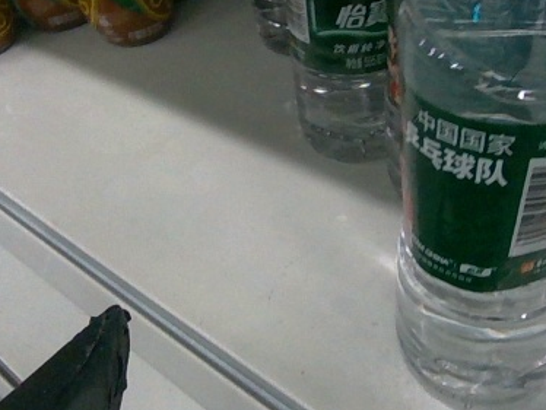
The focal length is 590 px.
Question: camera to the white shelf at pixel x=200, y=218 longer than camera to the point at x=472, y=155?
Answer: yes

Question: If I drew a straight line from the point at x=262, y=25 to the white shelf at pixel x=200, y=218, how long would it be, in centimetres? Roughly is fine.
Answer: 16

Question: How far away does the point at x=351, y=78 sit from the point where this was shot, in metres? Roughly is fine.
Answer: 0.27

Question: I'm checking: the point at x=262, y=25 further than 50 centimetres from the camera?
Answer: no

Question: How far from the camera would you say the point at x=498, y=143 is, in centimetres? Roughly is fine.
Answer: 11

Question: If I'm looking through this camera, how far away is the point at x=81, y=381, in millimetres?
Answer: 85

